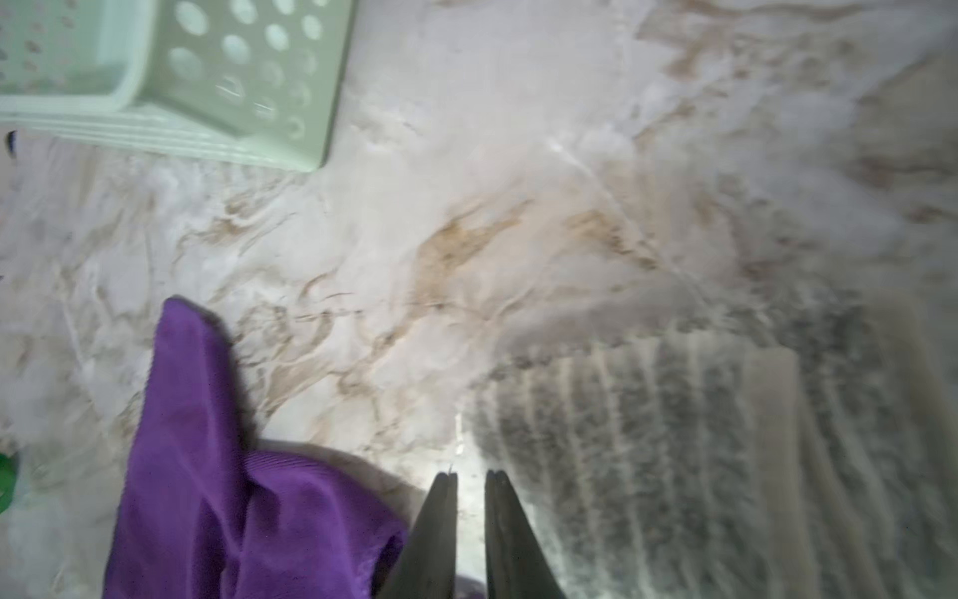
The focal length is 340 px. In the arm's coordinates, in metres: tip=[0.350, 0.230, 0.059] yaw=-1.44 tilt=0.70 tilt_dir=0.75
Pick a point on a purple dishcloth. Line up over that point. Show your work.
Purple dishcloth: pixel (234, 522)
Spot straight below the gripper: (512, 452)
Gap right in the image ≈ -0.155 m
Gap up in the image ≈ -0.055 m
Image right, in the arm's axes = (cos(yaw), sin(yaw)) = (cos(-1.44), sin(-1.44)) = (0.130, -0.991)
Image up, in the arm's axes = (-sin(yaw), cos(yaw)) = (0.991, 0.130)
Move = gap right * image right + gap up * image up = -0.155 * (0.130, -0.991) + (-0.055) * (0.991, 0.130) = (-0.075, 0.146) m
Target = tip + move = (0.350, 0.230) + (-0.075, 0.146) = (0.275, 0.376) m
Length of the move = sqrt((-0.075)^2 + 0.146^2) = 0.164 m
Lined up to begin with (within 0.02 m)? 0.164 >= 0.02, so no
